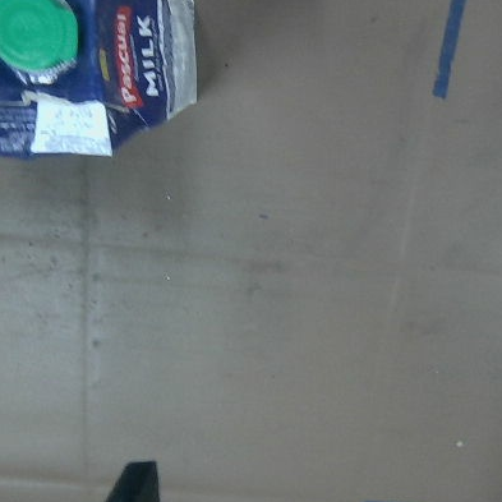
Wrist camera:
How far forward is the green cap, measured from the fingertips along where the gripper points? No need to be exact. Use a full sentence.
The green cap lies ahead of the gripper tips, along the gripper axis, by 3 inches.
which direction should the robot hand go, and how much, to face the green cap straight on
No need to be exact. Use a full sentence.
Aiming the tool tip at the green cap without moving forward requires 4 inches left and 6 inches up.
